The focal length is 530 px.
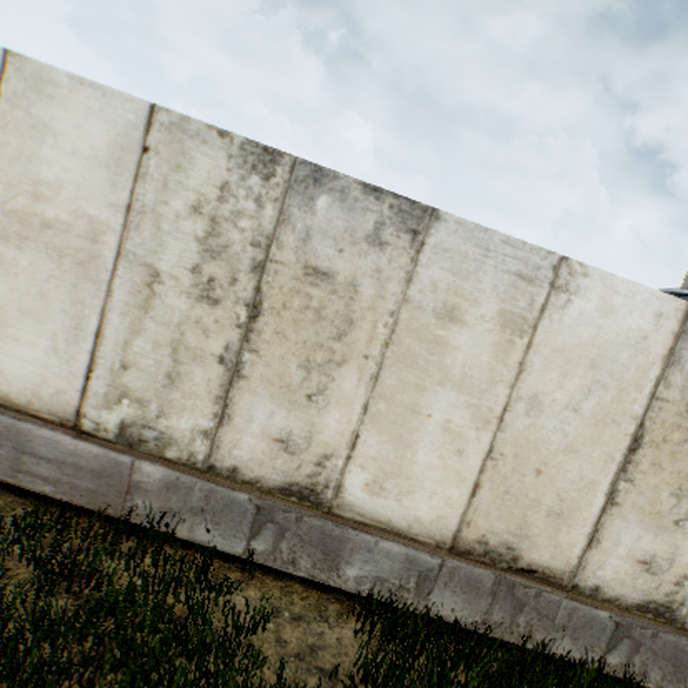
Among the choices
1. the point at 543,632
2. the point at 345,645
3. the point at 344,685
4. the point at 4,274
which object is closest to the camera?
the point at 344,685

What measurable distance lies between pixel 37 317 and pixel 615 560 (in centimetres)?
580

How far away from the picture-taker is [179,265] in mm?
4991

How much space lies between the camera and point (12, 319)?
5.23 meters

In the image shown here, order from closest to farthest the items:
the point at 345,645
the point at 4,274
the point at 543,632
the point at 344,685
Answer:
the point at 344,685 → the point at 345,645 → the point at 543,632 → the point at 4,274

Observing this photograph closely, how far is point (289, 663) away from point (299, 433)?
1.91m

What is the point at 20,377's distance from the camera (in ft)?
17.3

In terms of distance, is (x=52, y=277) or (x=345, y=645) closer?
(x=345, y=645)

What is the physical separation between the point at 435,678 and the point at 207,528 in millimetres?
2482

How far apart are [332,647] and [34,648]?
2.19m

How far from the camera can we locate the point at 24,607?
145 inches

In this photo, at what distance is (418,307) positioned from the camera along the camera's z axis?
15.5 ft

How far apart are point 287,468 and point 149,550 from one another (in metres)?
1.51

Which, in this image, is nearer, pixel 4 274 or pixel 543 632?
pixel 543 632

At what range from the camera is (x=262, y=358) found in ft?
16.3

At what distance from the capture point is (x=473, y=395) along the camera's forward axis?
15.5 feet

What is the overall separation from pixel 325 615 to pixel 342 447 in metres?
1.58

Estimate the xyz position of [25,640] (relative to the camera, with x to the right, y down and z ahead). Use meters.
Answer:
(-2.11, 2.00, 3.72)

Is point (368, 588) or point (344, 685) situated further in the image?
point (368, 588)

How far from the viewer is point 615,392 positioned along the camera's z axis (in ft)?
15.0

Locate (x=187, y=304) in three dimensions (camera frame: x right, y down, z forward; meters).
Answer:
(-1.35, -0.33, 5.01)

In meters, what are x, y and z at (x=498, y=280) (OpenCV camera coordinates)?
(1.38, -0.55, 4.62)

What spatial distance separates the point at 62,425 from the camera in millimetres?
5268
